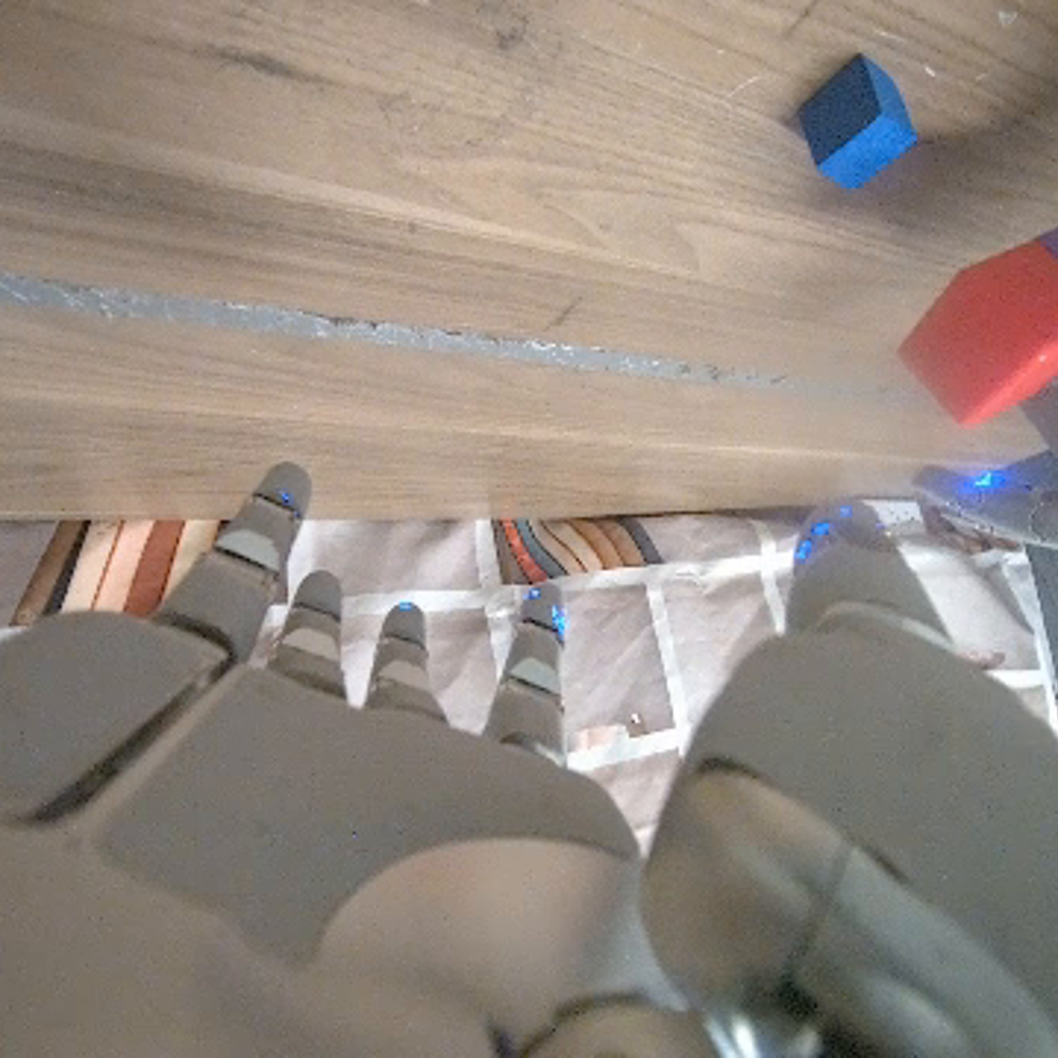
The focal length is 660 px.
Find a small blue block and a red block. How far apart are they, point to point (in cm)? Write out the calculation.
Small blue block: at (856, 121), depth ≈ 22.7 cm
Red block: at (1018, 318), depth ≈ 23.5 cm
Offset in the image plane ≈ 8.6 cm
Depth offset = 23.5 - 22.7 = 0.8 cm
Total distance = √(offset in the image plane² + depth offset²) = √(8.6² + 0.8²) = 8.6 cm
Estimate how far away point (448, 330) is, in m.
0.336
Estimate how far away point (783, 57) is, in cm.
22.4
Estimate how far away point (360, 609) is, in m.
0.553
